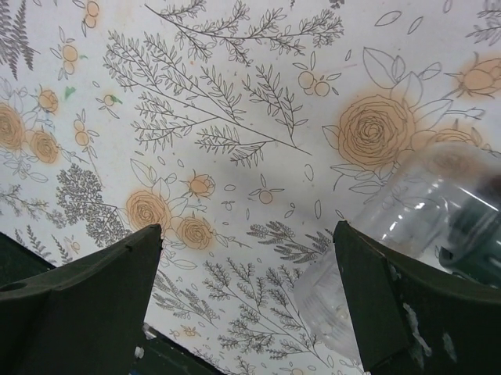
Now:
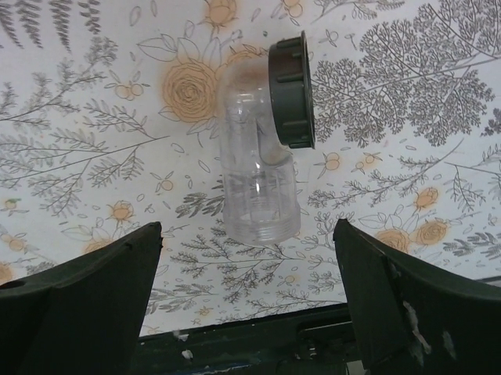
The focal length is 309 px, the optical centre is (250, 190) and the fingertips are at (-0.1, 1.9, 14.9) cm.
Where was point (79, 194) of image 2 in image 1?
[176, 140]
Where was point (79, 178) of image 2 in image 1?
[190, 126]
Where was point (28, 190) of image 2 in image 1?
[135, 100]
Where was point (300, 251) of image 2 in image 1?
[333, 357]
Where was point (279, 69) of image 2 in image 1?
out of view
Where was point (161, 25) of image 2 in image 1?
[406, 47]
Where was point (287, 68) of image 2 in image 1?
out of view
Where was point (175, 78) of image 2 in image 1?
[370, 107]
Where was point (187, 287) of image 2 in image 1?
[195, 299]
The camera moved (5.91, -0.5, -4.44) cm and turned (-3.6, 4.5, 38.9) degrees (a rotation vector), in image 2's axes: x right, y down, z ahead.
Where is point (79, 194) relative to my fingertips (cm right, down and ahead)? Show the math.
In image 1: (176, 140)
Lens distortion: small
Without the rotation = (176, 140) rotated by (3.6, -4.5, -38.9) degrees = (129, 188)
Disparity in x = 129 − 79 = 50 px
Pixels from centre = 129 − 250 = -121 px
Depth = (focal length × move right − pixels from centre × move ahead) ÷ disparity = (309 × 5.91 − (-121) × (-4.44)) ÷ 50 = (1826.19 − 537.24) ÷ 50 = 1288.95 ÷ 50 = 25.8 cm
Right of the camera ≈ -14.5 cm
Down from the camera ≈ 0.3 cm
Offset = (right, down, depth) − fingertips = (-14.5, 0.3, 25.8) − (-0.1, 1.9, 14.9) = (-14.4, -1.6, 10.9) cm
Between the fingers? no
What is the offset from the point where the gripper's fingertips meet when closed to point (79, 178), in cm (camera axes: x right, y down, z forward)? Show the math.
In image 1: (190, 126)
Lens distortion: small
Without the rotation = (190, 126) rotated by (3.6, -4.5, -38.9) degrees = (131, 167)
Disparity in x = 131 − 79 = 52 px
Pixels from centre = 131 − 250 = -119 px
Depth = (focal length × move right − pixels from centre × move ahead) ÷ disparity = (309 × 5.91 − (-119) × (-4.44)) ÷ 52 = (1826.19 − 528.36) ÷ 52 = 1297.83 ÷ 52 = 25.0 cm
Right of the camera ≈ -14.0 cm
Down from the camera ≈ -1.0 cm
Offset = (right, down, depth) − fingertips = (-14.0, -1.0, 25.0) − (-0.1, 1.9, 14.9) = (-13.9, -2.9, 10.1) cm
Between the fingers? no
